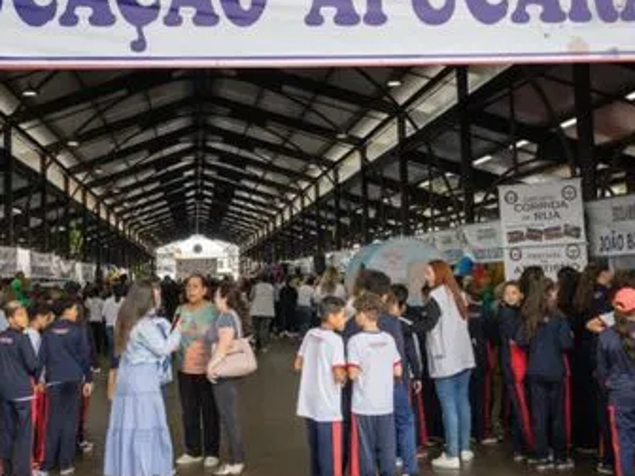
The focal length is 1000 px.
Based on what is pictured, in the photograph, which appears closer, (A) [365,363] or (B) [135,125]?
(A) [365,363]

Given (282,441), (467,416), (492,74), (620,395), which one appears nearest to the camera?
(620,395)

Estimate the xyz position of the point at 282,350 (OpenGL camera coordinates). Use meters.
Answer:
(-0.81, -2.43, -22.38)

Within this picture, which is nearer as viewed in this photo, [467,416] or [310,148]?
[467,416]

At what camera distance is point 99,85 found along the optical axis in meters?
20.5

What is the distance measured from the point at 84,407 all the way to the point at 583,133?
6.84 metres

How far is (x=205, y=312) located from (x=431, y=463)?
2229mm

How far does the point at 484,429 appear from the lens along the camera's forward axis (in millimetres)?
9927

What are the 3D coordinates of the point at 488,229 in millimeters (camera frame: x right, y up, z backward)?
(2119, 130, -12858)

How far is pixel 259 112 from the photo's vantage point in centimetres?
2620

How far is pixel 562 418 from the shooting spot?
8.21 meters

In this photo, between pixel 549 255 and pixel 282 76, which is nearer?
pixel 549 255

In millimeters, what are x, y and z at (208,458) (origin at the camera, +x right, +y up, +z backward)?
(-943, -1863, -8734)

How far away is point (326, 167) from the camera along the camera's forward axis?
3321cm

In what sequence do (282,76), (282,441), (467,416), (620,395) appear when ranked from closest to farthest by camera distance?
(620,395) < (467,416) < (282,441) < (282,76)

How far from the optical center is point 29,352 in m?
7.58

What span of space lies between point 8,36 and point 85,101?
16.7m

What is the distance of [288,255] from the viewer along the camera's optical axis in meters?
54.7

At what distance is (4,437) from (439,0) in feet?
15.7

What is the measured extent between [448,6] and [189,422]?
4.73 meters

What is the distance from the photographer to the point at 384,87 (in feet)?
65.4

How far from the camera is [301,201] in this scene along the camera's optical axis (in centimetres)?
4309

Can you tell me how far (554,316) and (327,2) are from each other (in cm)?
362
